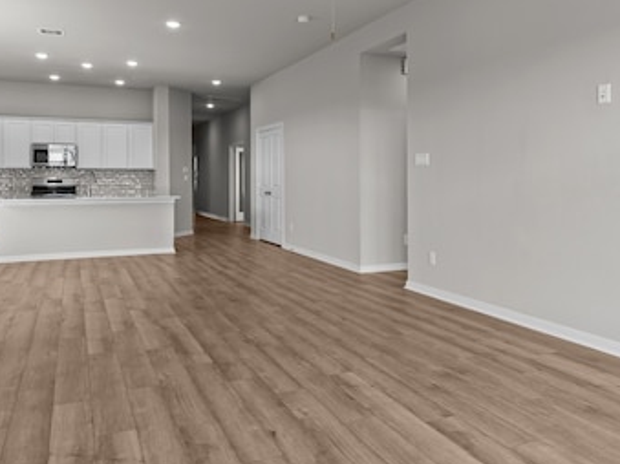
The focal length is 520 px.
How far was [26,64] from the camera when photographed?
7871 millimetres

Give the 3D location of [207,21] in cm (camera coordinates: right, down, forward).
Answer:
(-120, -248, 577)

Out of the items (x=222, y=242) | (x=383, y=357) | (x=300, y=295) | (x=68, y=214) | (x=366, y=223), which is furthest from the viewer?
(x=222, y=242)

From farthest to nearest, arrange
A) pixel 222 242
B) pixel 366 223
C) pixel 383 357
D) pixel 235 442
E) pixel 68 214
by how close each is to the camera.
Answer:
pixel 222 242 > pixel 68 214 > pixel 366 223 > pixel 383 357 > pixel 235 442

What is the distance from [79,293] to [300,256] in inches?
132

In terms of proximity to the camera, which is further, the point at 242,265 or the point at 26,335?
the point at 242,265

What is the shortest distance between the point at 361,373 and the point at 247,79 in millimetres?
7263

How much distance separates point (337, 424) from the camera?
100 inches

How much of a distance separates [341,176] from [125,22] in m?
3.26

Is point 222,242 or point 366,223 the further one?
point 222,242

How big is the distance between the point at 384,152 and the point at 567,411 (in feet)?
13.7

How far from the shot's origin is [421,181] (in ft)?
17.5

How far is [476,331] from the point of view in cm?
408

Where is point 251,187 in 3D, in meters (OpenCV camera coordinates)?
(-1.23, -0.97, 10.63)

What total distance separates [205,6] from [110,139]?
5.28m

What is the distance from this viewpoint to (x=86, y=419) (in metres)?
2.58

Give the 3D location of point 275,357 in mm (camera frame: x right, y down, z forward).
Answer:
(-233, 795, 3459)

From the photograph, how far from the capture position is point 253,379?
3091mm

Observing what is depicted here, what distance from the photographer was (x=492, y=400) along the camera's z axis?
283cm

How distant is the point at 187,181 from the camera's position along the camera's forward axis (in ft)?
35.0

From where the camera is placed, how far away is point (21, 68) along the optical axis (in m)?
8.14

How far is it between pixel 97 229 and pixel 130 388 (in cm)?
552

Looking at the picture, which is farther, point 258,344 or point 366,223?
point 366,223
